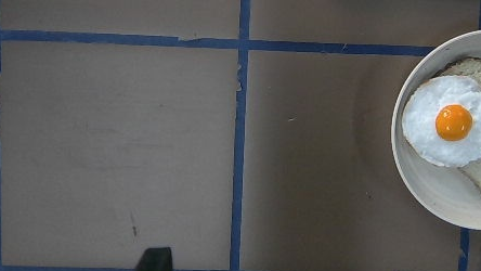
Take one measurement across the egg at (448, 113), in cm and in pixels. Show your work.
Physical span: about 8.8 cm
Edge pixels: (448, 76), (448, 166)
Apparent span = 166 - 76 = 90 px
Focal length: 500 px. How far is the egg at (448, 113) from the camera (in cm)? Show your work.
Distance from the camera = focal length * physical span / apparent span = 500 * 8.8 / 90 = 48.9 cm
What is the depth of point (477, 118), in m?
0.49
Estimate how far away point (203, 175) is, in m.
0.51
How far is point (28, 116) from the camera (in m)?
0.50
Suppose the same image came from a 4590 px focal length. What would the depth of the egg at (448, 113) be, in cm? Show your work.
Distance from the camera = focal length * physical span / apparent span = 4590 * 8.8 / 90 = 448.8 cm
